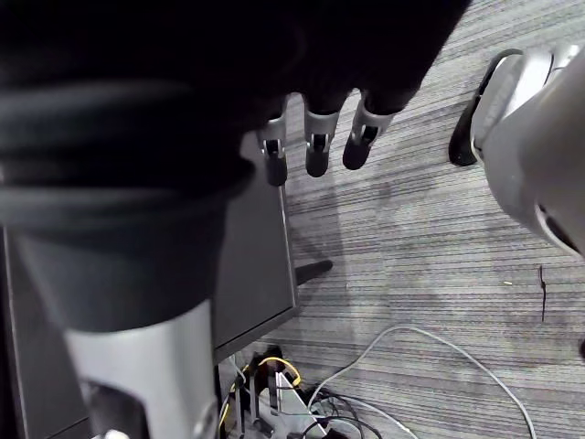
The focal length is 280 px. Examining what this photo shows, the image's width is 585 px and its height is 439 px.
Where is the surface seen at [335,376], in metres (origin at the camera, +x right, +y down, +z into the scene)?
(0.132, 0.372, 0.705)

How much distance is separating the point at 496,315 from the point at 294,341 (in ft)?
1.539

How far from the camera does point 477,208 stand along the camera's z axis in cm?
54.2

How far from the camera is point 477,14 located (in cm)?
52.8

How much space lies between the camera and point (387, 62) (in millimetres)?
65

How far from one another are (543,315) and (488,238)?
0.164 metres

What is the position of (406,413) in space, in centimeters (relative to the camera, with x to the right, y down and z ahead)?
(27.6, 41.5, 62.4)

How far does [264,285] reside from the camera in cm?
43.5

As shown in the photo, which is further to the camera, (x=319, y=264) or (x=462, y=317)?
(x=319, y=264)

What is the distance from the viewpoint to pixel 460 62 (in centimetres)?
54.8

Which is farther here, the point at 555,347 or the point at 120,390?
the point at 555,347

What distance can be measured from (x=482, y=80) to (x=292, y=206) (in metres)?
0.475

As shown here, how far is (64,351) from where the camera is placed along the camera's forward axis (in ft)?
0.676

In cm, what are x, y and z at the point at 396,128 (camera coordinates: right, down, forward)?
(24.8, -22.5, 61.3)

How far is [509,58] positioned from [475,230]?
12.63 inches

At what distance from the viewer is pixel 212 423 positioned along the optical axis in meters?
0.099

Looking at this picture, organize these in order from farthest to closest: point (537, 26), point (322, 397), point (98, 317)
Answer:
point (322, 397) > point (537, 26) > point (98, 317)

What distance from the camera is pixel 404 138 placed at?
0.606 meters

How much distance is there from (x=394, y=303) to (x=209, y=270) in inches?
25.13

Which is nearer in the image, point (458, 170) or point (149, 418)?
point (149, 418)

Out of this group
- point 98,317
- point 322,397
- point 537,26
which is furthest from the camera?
point 322,397

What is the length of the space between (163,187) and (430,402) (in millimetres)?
747

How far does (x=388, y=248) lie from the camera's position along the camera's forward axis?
0.631 meters
